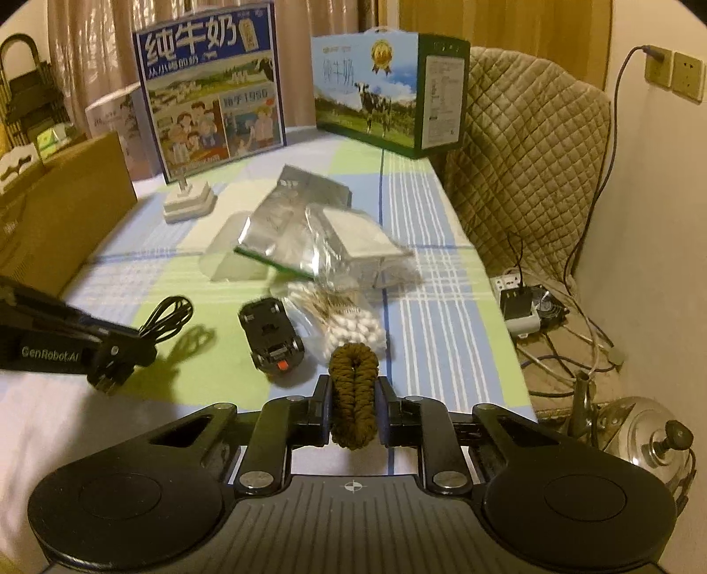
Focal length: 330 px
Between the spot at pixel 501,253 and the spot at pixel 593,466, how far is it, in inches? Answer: 30
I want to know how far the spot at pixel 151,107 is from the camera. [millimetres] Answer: 369
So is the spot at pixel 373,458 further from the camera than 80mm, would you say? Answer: Yes
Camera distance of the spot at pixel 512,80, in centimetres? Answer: 49
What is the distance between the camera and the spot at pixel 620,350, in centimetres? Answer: 56
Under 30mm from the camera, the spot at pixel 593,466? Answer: No
